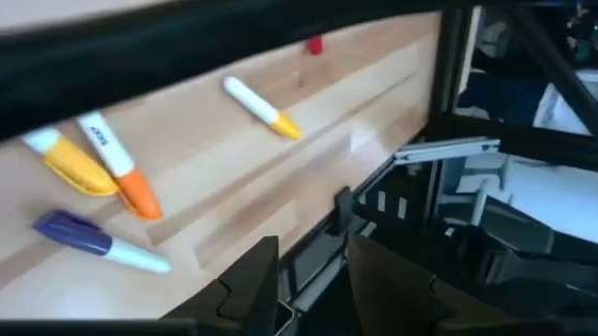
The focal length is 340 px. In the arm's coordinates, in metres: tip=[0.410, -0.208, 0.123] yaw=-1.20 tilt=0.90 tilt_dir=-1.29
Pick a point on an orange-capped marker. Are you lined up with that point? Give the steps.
Orange-capped marker: at (137, 190)
Where the gripper would land if lowered vertically: (125, 172)
Gap right in the image ~ 0.005 m
Gap up in the image ~ -0.013 m
Image right, in the arm's axes = (cos(yaw), sin(yaw)) = (cos(-1.20), sin(-1.20)) = (0.362, -0.932)
Image up, in the arm's axes = (-sin(yaw), cos(yaw)) = (0.932, 0.362)
Move = gap right * image right + gap up * image up = 0.005 * (0.362, -0.932) + (-0.013) * (0.932, 0.362) = (-0.010, -0.009) m
Target = tip + move = (0.410, -0.208) + (-0.010, -0.009) = (0.400, -0.217) m
Length of the move = sqrt((-0.010)**2 + (-0.009)**2) = 0.013 m
Lined up (within 0.02 m)? 0.013 < 0.02, so yes
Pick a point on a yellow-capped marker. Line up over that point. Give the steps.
Yellow-capped marker: at (68, 161)
Where the gripper would land if lowered vertically: (125, 172)
Gap right in the image ~ -0.025 m
Gap up in the image ~ 0.012 m
Image right, in the arm's axes = (cos(yaw), sin(yaw)) = (cos(-1.20), sin(-1.20)) = (0.362, -0.932)
Image up, in the arm's axes = (-sin(yaw), cos(yaw)) = (0.932, 0.362)
Move = gap right * image right + gap up * image up = -0.025 * (0.362, -0.932) + 0.012 * (0.932, 0.362) = (0.002, 0.028) m
Target = tip + move = (0.410, -0.208) + (0.002, 0.028) = (0.412, -0.180) m
Length of the move = sqrt(0.002**2 + 0.028**2) = 0.028 m
Lined up to begin with (within 0.02 m)? 0.028 >= 0.02, so no
